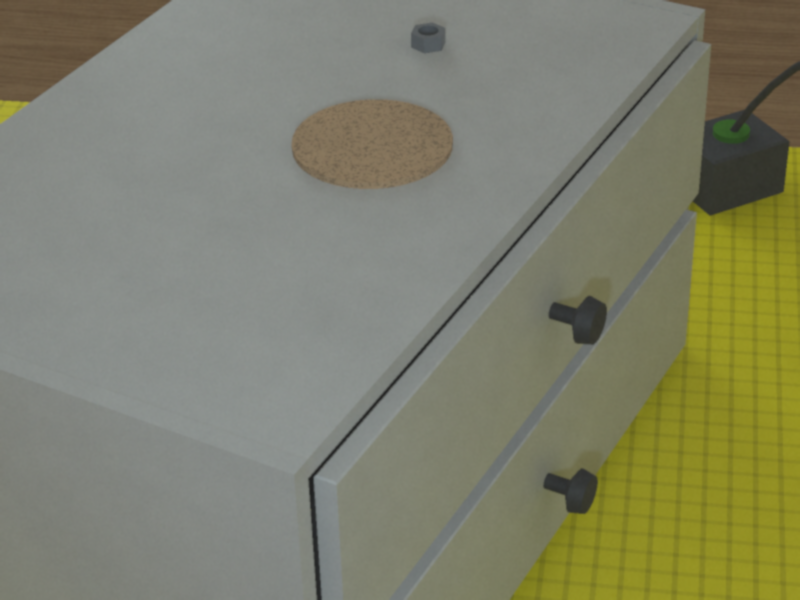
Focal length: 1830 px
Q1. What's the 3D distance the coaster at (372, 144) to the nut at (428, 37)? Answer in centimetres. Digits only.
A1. 11.9

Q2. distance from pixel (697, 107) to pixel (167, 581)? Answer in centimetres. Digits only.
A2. 47.8

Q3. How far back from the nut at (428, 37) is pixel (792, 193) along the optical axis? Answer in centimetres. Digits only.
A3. 35.2

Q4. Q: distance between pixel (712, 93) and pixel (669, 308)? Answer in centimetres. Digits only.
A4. 178.8

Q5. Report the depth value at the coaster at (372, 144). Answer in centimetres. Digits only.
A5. 103.1

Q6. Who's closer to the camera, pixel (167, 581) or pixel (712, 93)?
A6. pixel (167, 581)

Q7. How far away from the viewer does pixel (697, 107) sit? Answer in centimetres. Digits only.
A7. 116.4

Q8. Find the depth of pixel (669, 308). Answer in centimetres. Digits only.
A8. 123.2

